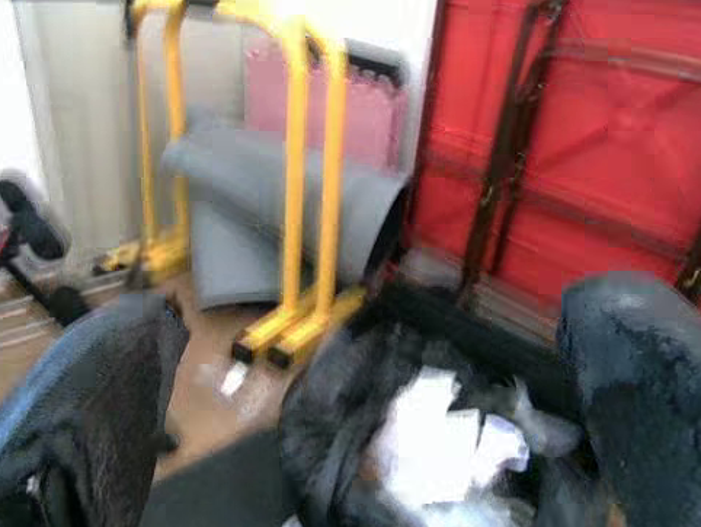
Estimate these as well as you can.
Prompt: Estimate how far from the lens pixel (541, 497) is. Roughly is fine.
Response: Somewhere near 85 cm.

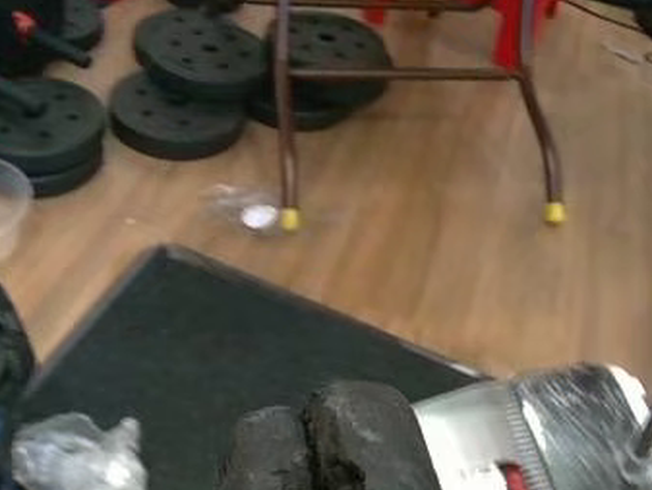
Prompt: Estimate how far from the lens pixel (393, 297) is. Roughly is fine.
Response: Somewhere near 104 cm.

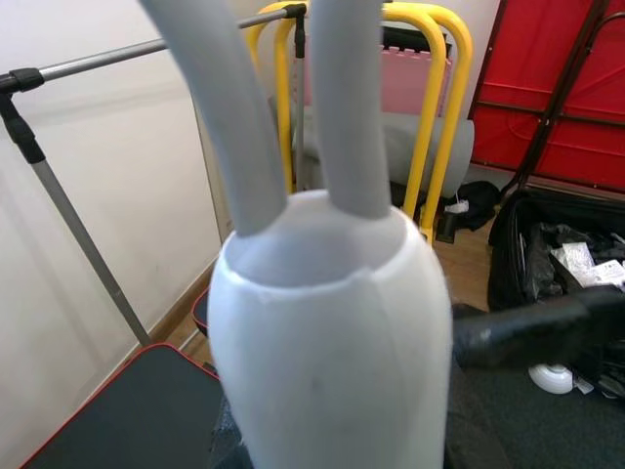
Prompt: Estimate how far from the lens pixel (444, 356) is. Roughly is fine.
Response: Somewhere near 7 cm.

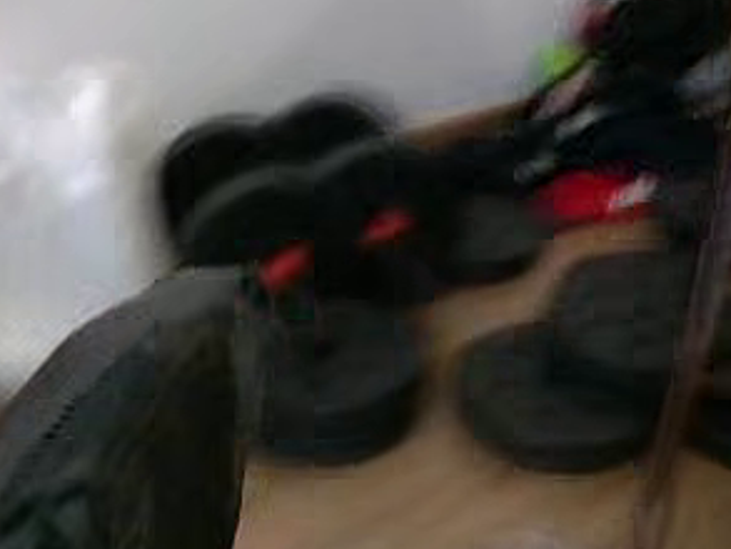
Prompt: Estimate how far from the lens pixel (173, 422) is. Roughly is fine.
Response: Somewhere near 8 cm.

